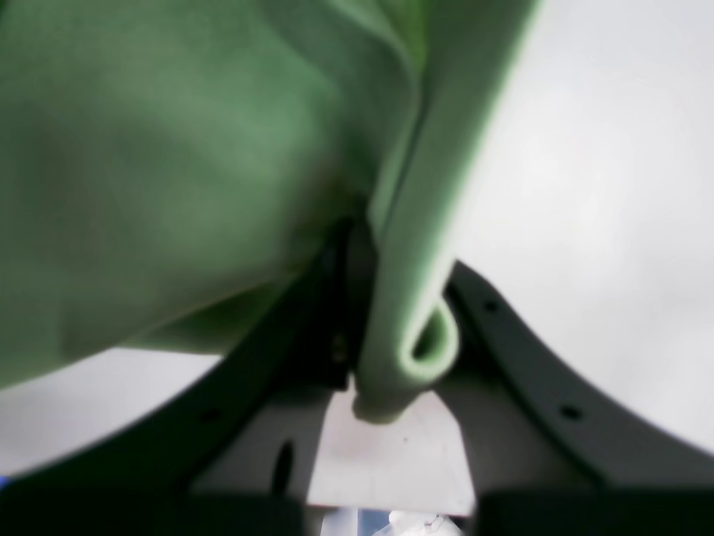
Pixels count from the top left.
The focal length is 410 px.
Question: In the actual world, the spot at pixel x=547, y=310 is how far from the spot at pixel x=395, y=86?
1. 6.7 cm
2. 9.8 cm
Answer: 2. 9.8 cm

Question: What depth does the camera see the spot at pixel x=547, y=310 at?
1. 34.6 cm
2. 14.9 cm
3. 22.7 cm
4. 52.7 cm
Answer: 2. 14.9 cm

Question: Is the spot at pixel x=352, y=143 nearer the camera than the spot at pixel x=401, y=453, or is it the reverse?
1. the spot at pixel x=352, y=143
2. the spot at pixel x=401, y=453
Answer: 1. the spot at pixel x=352, y=143

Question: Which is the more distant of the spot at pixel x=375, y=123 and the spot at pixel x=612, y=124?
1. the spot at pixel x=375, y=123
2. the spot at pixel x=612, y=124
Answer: 2. the spot at pixel x=612, y=124

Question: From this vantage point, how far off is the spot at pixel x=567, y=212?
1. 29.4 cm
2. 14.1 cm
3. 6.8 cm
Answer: 2. 14.1 cm

